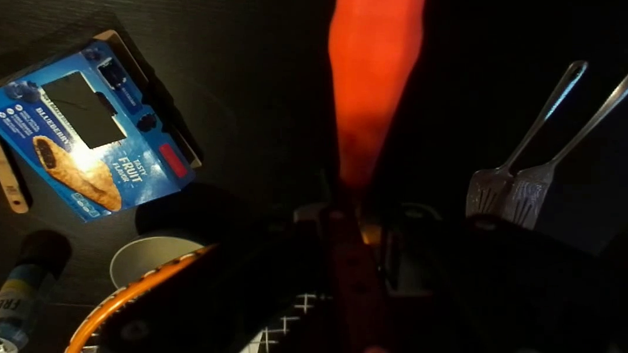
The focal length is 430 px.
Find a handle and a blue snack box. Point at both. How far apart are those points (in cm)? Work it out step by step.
Handle: at (578, 67), depth: about 48.1 cm
Blue snack box: at (65, 110), depth: about 46.0 cm
Difference across the image: about 56.6 cm
Depth difference = 48.1 - 46.0 = 2.1 cm
Straight-line distance = sqrt(difference across the image^2 + depth difference^2) = sqrt(56.6^2 + 2.1^2) = 56.6 cm
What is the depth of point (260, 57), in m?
0.474
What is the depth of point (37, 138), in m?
0.479
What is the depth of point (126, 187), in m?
0.526
